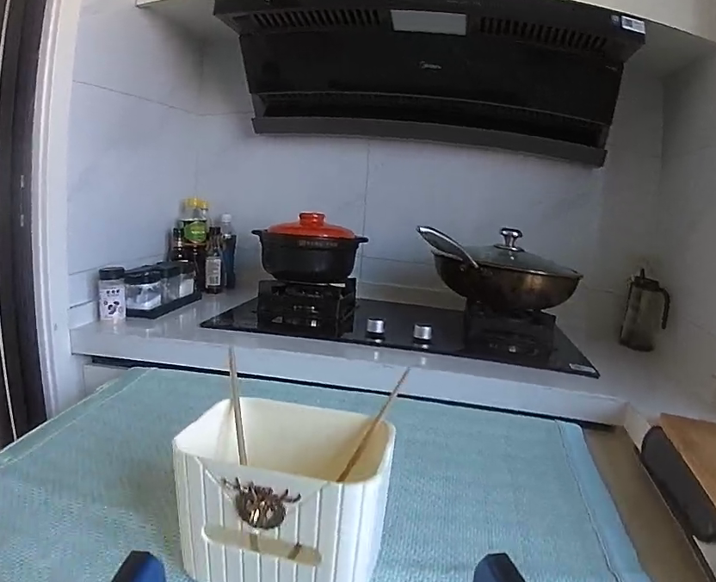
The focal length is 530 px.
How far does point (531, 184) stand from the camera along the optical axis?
131.3 centimetres

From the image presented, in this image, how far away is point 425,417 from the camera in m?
0.765

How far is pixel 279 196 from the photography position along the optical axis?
4.667 ft

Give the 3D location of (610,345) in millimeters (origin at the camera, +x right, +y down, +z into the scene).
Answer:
(598, 102, 1150)

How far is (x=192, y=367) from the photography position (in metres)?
0.907

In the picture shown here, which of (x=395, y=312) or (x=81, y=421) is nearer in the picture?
(x=81, y=421)

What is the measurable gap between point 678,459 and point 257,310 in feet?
2.780

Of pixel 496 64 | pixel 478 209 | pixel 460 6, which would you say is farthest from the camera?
pixel 478 209

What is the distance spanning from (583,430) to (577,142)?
0.745m

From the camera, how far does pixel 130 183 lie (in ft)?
3.660

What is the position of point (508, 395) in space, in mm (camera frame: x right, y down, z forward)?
(240, 158, 808)

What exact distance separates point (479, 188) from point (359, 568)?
1132mm

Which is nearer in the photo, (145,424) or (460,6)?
(145,424)

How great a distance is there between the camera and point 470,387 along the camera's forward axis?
817mm

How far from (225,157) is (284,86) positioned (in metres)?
0.299

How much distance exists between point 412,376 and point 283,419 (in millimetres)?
393

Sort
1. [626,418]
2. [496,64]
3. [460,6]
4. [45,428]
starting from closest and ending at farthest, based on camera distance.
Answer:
[45,428]
[626,418]
[460,6]
[496,64]

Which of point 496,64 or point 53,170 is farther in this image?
point 496,64

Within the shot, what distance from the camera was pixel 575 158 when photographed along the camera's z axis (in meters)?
1.209

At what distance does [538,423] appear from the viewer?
77.6cm

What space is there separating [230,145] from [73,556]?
1.229m

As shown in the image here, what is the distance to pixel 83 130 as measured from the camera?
0.921 metres

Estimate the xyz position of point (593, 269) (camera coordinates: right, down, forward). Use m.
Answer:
(0.617, -0.083, 1.304)
